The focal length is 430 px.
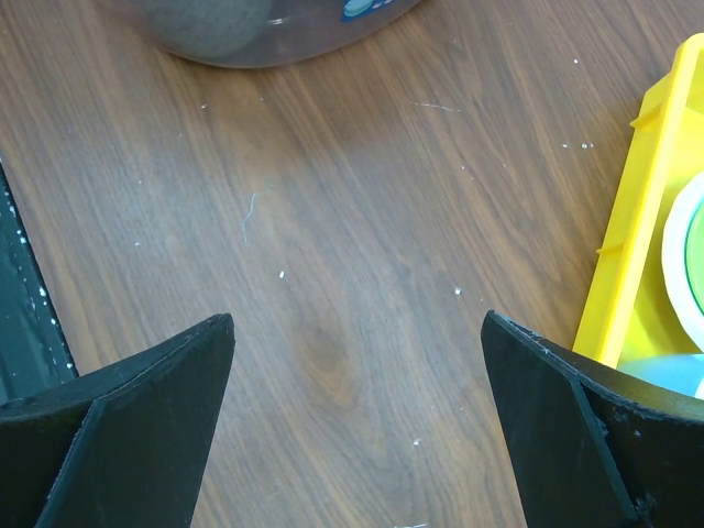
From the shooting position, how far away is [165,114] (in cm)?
34.4

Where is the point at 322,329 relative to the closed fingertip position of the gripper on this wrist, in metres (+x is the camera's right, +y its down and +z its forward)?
(-0.028, 0.027, 0.184)

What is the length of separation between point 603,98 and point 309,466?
40.6 centimetres

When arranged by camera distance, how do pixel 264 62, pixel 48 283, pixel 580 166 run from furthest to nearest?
pixel 580 166 > pixel 264 62 > pixel 48 283

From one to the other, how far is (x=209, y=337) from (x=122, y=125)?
29.1cm

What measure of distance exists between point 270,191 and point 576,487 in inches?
11.94

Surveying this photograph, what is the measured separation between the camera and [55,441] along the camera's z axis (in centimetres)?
6.3

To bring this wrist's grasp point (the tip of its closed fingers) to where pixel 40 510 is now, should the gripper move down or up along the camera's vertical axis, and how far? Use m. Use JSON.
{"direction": "down", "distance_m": 0.018}

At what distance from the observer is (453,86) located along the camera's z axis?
0.377m

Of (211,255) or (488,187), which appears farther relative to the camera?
(488,187)

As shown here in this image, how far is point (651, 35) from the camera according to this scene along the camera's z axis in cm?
40.9

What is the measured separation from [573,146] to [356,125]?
0.635ft

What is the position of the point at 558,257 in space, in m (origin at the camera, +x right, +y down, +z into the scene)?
(0.167, -0.011, 0.364)

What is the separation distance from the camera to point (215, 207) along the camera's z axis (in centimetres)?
33.8

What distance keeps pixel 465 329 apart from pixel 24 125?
37.9 centimetres

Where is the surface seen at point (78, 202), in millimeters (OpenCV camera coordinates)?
(-215, -52, 326)

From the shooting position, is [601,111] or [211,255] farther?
[601,111]

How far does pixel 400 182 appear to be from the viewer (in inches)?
14.10

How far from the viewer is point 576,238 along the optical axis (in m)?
0.369

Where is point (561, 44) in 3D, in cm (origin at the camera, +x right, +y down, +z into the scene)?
(18.6, -20.9, 39.6)

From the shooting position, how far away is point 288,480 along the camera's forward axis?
1.034 feet

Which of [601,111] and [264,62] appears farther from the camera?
[601,111]

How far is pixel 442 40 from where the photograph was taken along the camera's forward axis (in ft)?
1.255

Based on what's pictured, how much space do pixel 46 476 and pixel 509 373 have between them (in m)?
0.106

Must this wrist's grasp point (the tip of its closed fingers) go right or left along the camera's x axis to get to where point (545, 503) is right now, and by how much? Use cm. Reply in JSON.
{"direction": "right", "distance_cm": 4.4}

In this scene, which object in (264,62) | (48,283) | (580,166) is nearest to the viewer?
(48,283)

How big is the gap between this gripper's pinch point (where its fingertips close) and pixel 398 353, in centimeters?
19.6
